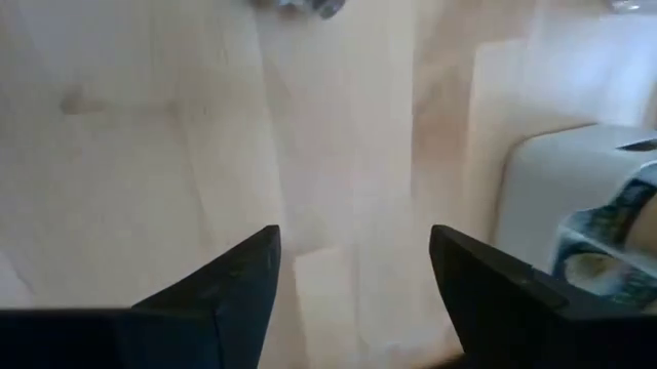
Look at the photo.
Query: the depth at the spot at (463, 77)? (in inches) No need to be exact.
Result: around 9 inches
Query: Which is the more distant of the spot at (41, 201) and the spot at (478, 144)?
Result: the spot at (478, 144)
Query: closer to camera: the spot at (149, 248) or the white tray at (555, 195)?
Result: the spot at (149, 248)
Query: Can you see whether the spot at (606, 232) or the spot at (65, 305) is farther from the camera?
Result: the spot at (606, 232)
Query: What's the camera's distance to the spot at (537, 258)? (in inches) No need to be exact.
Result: around 10 inches
